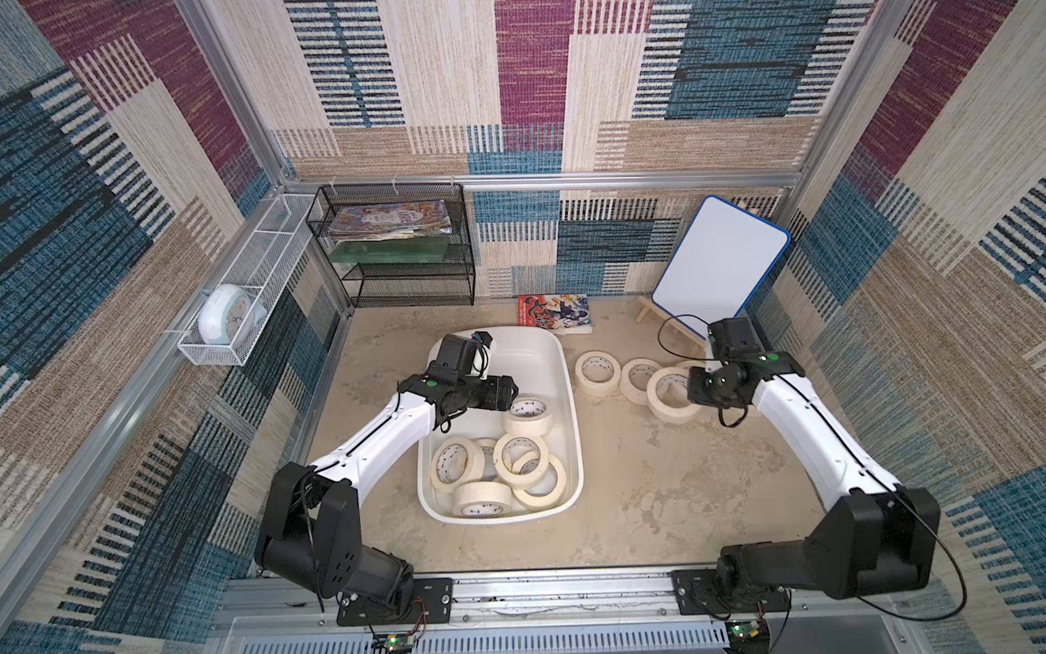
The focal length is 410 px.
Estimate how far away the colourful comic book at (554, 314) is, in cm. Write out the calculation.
Opposite edges: (517, 314), (591, 314)
Actual size ≈ 21.1 cm
Size in the image = 591 - 517 = 74 px
Depth = focal length × actual size / size in the image = 410 × 21.1 / 74 = 116.9 cm
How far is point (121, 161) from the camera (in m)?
0.585
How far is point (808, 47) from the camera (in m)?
0.786
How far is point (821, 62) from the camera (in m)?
0.806
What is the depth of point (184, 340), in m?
0.643
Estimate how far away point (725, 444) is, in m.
0.940
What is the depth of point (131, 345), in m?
0.593
